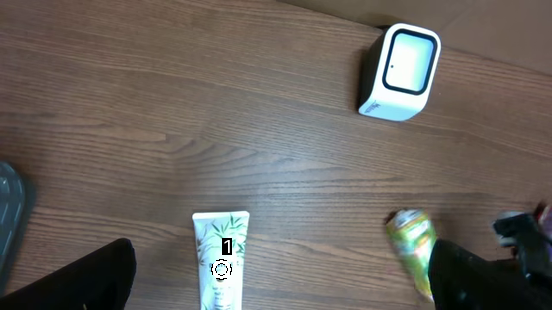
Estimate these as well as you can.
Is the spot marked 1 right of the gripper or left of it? From what I can see, left.
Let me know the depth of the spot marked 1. Around 36.5 cm.
